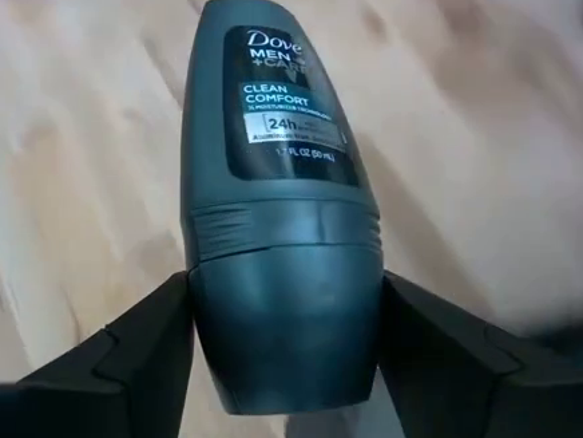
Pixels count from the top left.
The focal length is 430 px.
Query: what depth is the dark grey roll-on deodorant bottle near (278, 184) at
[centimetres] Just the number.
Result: 9.1
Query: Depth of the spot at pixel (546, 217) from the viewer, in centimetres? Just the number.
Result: 22.0
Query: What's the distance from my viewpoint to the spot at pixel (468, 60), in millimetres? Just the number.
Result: 241
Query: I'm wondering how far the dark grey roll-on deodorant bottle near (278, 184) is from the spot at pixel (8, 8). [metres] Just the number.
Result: 0.372
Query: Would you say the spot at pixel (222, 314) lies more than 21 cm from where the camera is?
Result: nope
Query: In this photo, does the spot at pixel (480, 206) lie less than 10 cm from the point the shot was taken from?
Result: nope
